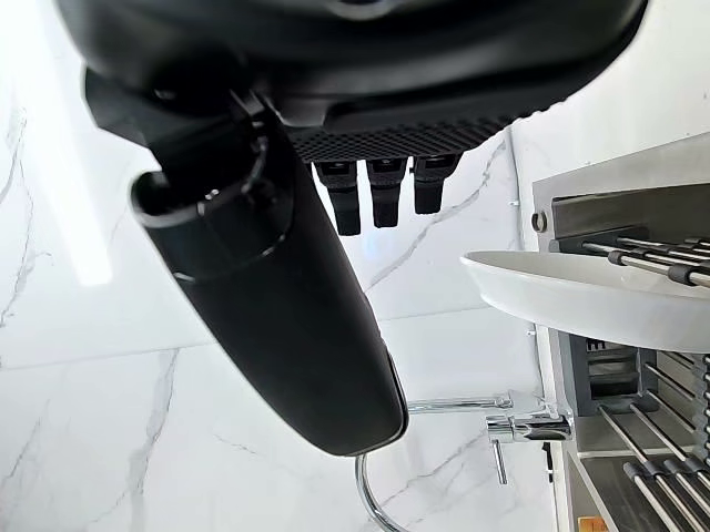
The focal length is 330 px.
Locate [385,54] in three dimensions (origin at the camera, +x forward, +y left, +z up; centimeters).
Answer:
(4.8, -0.5, 3.2)

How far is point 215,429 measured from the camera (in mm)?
649

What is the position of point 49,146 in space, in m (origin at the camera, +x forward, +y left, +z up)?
(0.638, 0.584, 0.248)

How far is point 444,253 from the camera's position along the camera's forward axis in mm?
550

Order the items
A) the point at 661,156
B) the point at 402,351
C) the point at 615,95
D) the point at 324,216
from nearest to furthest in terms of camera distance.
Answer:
the point at 324,216 → the point at 661,156 → the point at 615,95 → the point at 402,351

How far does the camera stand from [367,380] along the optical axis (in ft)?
0.260

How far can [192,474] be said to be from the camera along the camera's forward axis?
677 millimetres

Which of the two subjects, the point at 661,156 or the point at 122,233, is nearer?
the point at 661,156

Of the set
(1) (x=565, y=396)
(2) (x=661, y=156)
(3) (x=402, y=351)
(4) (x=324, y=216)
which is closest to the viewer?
(4) (x=324, y=216)

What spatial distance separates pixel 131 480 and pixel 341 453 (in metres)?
0.872

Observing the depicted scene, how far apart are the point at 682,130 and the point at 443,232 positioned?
0.335 metres

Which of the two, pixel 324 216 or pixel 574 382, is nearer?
pixel 324 216

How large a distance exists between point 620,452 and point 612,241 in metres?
0.261

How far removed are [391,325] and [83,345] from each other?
0.630 meters

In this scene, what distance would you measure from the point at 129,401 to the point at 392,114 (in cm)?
82.6

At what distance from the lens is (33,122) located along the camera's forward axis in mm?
638

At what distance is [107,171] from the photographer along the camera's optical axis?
2.031 ft

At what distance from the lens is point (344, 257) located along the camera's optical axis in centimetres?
7.1

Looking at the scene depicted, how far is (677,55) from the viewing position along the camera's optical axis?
0.213 metres

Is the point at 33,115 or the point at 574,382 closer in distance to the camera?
the point at 574,382

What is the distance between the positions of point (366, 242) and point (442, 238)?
12.7 centimetres

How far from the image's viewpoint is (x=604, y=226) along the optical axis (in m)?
0.330

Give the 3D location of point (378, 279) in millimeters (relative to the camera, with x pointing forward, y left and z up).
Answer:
(585, -44, -6)
